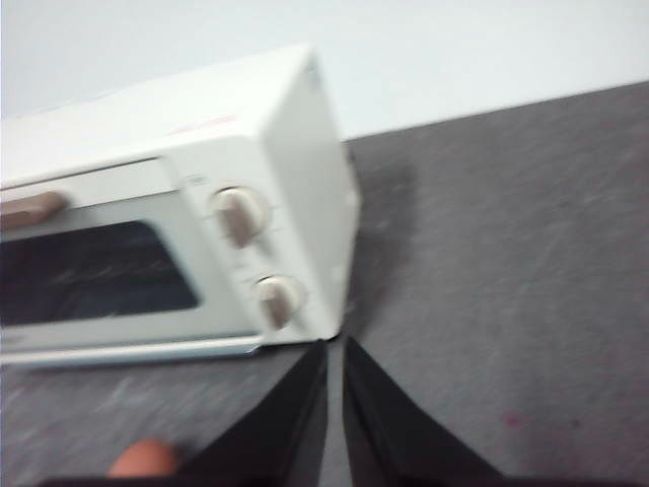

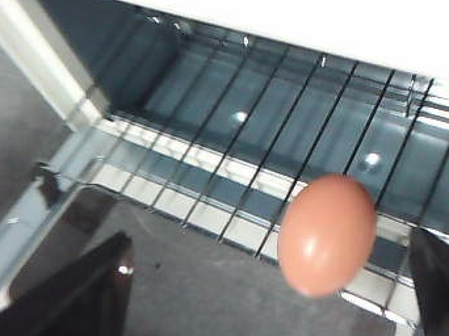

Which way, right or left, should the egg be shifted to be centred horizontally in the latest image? left
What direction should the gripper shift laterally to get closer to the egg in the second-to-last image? left
